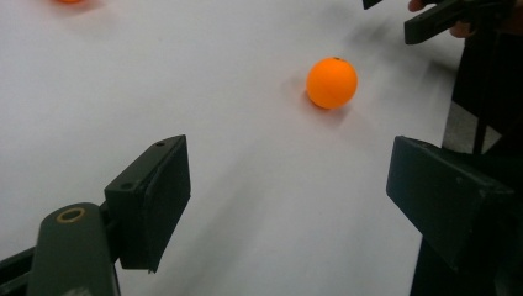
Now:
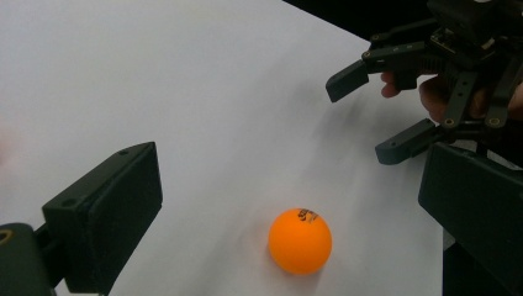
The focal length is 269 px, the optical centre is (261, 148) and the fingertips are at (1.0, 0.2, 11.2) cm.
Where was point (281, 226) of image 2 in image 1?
[319, 67]
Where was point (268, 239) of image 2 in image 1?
[306, 84]
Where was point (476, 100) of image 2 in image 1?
out of view
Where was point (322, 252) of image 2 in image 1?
[350, 86]
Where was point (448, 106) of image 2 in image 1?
out of view
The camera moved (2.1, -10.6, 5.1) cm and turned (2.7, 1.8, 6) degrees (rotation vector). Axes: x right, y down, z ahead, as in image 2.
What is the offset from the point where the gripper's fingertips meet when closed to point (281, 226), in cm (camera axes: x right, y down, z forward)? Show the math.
Match in image 1: (319, 67)
Lens distortion: small
Without the rotation = (319, 67) rotated by (-2.7, -1.8, -6) degrees = (302, 76)
Parallax in y = 76 − 226 = -150 px
Pixels from centre = 76 − 148 = -72 px
Depth = (focal length × move down − pixels from centre × move ahead) ÷ parallax = (269 × (-10.6) − (-72) × 5.1) ÷ (-150) = (-2851.4 − (-367.2)) ÷ (-150) = -2484.2 ÷ (-150) = 16.6 cm
Right of the camera = (x − centre x) × depth ÷ focal length = (281 − 261) × 16.6 ÷ 269 = 1.2 cm
Down from the camera = (y − centre y) × depth ÷ focal length = (226 − 148) × 16.6 ÷ 269 = 4.8 cm
Offset = (right, down, depth) − fingertips = (1.2, 4.8, 16.6) − (1.0, 0.2, 11.2) = (0.2, 4.6, 5.4) cm
Between the fingers? no
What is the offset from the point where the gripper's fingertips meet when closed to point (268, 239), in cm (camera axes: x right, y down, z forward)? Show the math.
Match in image 1: (306, 84)
Lens distortion: small
Without the rotation = (306, 84) rotated by (-2.7, -1.8, -6) degrees = (291, 94)
Parallax in y = 94 − 239 = -145 px
Pixels from centre = 94 − 148 = -54 px
Depth = (focal length × move down − pixels from centre × move ahead) ÷ parallax = (269 × (-10.6) − (-54) × 5.1) ÷ (-145) = (-2851.4 − (-275.4)) ÷ (-145) = -2576 ÷ (-145) = 17.8 cm
Right of the camera = (x − centre x) × depth ÷ focal length = (268 − 261) × 17.8 ÷ 269 = 0.5 cm
Down from the camera = (y − centre y) × depth ÷ focal length = (239 − 148) × 17.8 ÷ 269 = 6.0 cm
Offset = (right, down, depth) − fingertips = (0.5, 6.0, 17.8) − (1.0, 0.2, 11.2) = (-0.5, 5.8, 6.6) cm
Between the fingers? no
